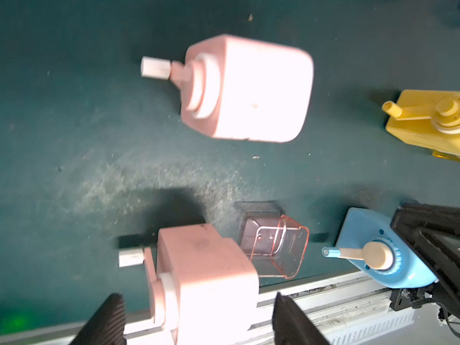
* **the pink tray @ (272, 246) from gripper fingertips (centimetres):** 20.8
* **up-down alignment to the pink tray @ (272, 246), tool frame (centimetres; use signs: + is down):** 11.3
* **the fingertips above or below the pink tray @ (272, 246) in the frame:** below
